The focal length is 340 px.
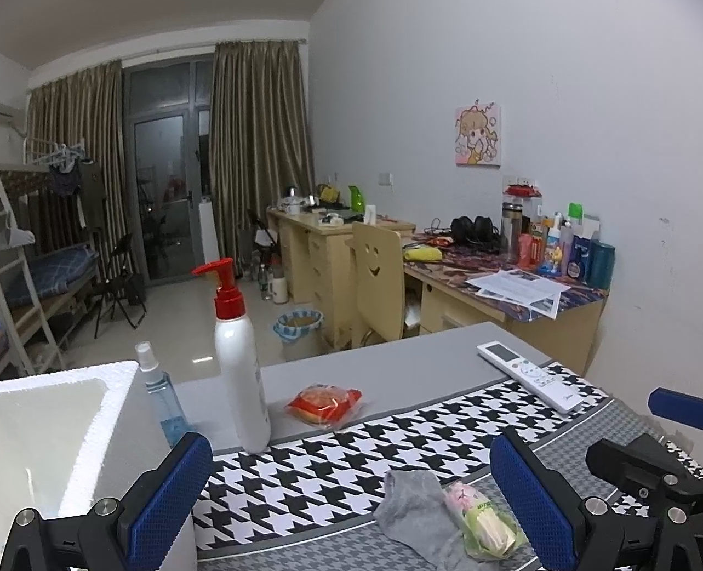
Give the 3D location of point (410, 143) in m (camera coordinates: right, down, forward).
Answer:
(0.354, -0.872, 1.914)

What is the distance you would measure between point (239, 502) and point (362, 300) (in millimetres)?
1161

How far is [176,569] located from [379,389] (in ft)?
1.092

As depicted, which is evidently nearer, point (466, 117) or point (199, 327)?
point (466, 117)

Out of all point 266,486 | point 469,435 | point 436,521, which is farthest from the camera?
point 469,435

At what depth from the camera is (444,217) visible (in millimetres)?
1734

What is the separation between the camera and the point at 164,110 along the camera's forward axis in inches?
118.54

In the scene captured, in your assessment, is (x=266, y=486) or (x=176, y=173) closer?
(x=266, y=486)

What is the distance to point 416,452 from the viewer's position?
1.036 ft

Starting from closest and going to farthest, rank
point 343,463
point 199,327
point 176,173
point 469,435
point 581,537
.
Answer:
point 581,537, point 343,463, point 469,435, point 199,327, point 176,173

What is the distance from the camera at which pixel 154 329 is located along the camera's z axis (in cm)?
237.4

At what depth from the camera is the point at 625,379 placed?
0.842 m

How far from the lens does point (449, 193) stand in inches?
65.75

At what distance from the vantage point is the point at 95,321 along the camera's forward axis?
2.536 m

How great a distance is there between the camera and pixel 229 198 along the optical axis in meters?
3.433

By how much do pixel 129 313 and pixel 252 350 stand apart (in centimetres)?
314.0

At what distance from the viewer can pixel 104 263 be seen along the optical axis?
9.691 ft

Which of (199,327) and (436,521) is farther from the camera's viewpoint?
(199,327)

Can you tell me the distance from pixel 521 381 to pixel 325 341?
1776 mm

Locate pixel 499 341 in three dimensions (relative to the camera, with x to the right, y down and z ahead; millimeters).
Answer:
(264, 93, 555)

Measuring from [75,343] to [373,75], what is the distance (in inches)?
124.85

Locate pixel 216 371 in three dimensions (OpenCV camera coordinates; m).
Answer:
(-0.789, 0.481, 1.812)

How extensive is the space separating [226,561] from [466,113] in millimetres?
1755
